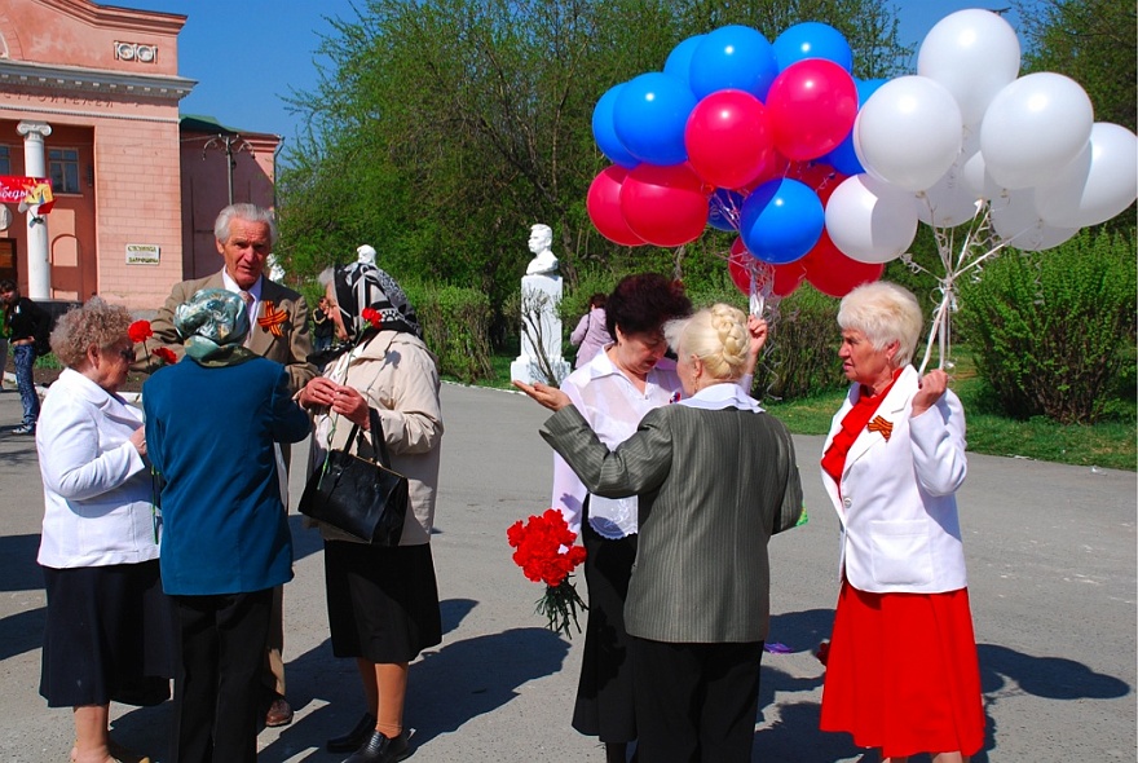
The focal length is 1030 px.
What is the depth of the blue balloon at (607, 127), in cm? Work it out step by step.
Endpoints: (614, 86), (629, 170)
Physical size ≈ 39.4 cm
Size in the image = √((629 - 614)² + (170 - 86)²) = 85 px
Depth = focal length · physical size / size in the image = 1030 · 39.4 / 85 = 477.4 cm
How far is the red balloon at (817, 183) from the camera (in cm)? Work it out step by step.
Endpoints: (789, 163), (830, 195)
Physical size ≈ 23.0 cm
Size in the image = √((830 - 789)² + (195 - 163)²) = 52 px
Depth = focal length · physical size / size in the image = 1030 · 23.0 / 52 = 455.6 cm
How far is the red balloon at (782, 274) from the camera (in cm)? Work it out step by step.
Endpoints: (729, 253), (803, 282)
Physical size ≈ 37.3 cm
Size in the image = √((803 - 729)² + (282 - 253)²) = 79 px
Depth = focal length · physical size / size in the image = 1030 · 37.3 / 79 = 486.3 cm
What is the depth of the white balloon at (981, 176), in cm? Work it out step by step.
Endpoints: (971, 156), (996, 197)
Physical size ≈ 18.4 cm
Size in the image = √((996 - 971)² + (197 - 156)²) = 48 px
Depth = focal length · physical size / size in the image = 1030 · 18.4 / 48 = 394.8 cm
